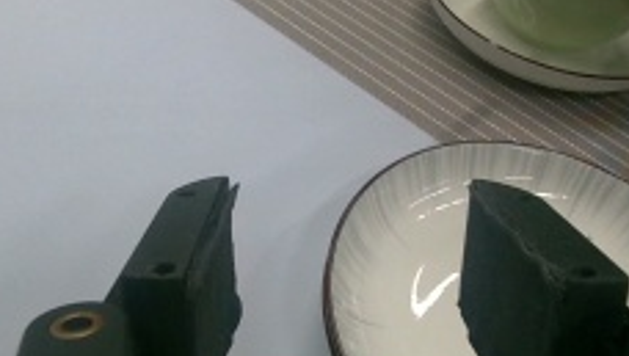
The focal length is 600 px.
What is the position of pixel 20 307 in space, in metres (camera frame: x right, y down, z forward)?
(-0.121, 0.054, 0.241)

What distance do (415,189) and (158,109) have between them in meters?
0.15

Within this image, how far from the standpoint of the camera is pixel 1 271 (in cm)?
25.1

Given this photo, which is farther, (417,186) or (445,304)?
(417,186)

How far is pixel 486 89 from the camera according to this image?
38.3 cm

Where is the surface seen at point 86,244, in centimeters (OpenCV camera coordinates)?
(-10.2, 3.0, 26.6)

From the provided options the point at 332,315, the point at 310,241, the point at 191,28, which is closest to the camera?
the point at 332,315

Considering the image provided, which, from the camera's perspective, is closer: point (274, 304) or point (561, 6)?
point (274, 304)

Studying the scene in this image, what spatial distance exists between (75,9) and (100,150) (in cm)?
12.6

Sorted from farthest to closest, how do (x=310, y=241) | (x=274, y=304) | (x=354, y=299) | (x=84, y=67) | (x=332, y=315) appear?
(x=84, y=67), (x=310, y=241), (x=274, y=304), (x=354, y=299), (x=332, y=315)

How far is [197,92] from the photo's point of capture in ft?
1.13

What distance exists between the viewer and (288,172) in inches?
12.30

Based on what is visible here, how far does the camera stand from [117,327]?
2.79 inches

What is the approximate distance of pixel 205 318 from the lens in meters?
0.08

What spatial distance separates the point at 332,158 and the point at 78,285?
0.471 feet

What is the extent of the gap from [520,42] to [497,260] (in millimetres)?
348

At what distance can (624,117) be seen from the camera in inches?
15.06

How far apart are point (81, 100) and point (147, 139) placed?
4.7cm

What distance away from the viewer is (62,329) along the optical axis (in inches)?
2.82

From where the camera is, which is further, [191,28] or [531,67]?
[191,28]

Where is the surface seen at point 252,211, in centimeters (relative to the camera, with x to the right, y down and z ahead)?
(-3.0, 1.7, 29.2)

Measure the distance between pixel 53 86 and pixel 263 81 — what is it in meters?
0.12

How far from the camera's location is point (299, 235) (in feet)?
0.94
